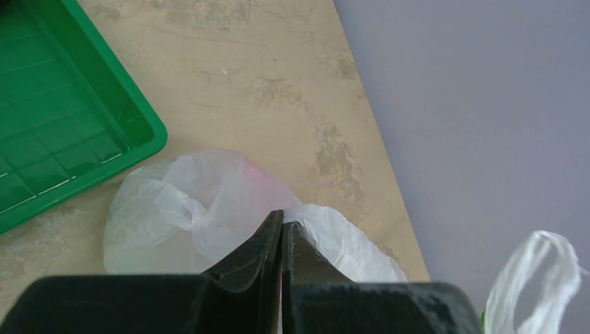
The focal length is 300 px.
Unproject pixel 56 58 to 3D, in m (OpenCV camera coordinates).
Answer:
(-0.228, -0.104, 0.277)

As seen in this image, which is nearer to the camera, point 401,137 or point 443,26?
point 443,26

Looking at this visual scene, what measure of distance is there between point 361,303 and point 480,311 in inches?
25.37

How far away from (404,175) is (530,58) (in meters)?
0.263

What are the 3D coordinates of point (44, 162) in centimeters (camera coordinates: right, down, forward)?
(-22.2, -0.6, 25.6)

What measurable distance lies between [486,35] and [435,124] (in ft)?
0.493

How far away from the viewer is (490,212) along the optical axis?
48.7cm

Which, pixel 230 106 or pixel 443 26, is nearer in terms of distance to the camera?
pixel 230 106

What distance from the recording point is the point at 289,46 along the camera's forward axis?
18.68 inches

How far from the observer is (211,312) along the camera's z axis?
0.038m

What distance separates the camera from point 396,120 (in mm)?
564

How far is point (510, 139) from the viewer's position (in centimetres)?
44.5

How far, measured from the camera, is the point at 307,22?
0.514m

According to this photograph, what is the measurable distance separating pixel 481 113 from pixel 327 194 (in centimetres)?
27.4

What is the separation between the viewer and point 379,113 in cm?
58.5

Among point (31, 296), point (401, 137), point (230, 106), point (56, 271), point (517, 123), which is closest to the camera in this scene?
point (31, 296)

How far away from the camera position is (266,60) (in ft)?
1.441

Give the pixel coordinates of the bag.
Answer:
(181, 209)
